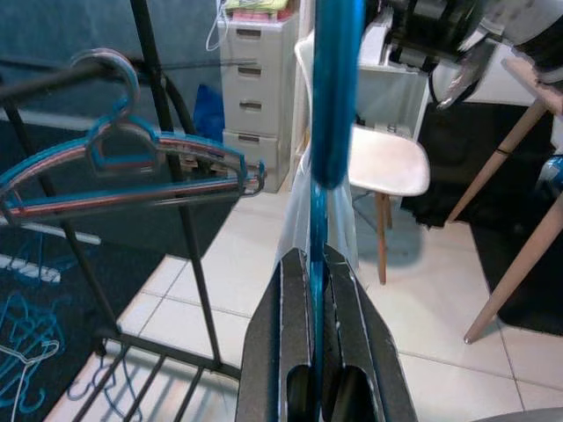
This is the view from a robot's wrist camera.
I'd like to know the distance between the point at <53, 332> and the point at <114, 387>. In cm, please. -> That's roughly 28.8 centimeters.
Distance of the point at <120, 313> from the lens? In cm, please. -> I'd say 114.3 centimeters.
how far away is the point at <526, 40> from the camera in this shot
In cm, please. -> 29.3 centimeters, roughly.
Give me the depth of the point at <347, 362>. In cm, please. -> Close to 6.6 centimeters.
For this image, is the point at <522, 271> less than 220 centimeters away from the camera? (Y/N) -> Y
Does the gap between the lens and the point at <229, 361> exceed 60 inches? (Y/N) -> N
